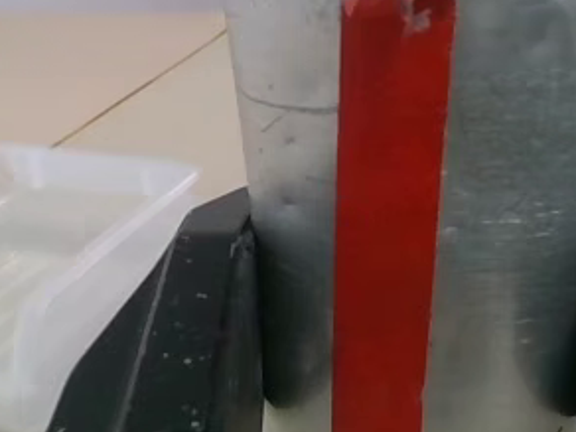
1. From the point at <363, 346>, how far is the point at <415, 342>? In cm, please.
0.5 centimeters.
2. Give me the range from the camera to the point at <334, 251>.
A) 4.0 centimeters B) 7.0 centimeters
B) 7.0 centimeters
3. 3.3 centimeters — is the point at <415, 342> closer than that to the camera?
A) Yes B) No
B) No
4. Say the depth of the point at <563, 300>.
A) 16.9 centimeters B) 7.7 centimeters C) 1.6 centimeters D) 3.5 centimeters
B) 7.7 centimeters
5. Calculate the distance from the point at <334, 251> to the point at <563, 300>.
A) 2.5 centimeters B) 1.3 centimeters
A) 2.5 centimeters
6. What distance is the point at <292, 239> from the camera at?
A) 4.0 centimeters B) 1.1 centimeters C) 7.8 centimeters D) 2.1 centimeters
C) 7.8 centimeters
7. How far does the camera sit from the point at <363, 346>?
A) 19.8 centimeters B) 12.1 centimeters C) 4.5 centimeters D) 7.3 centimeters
D) 7.3 centimeters
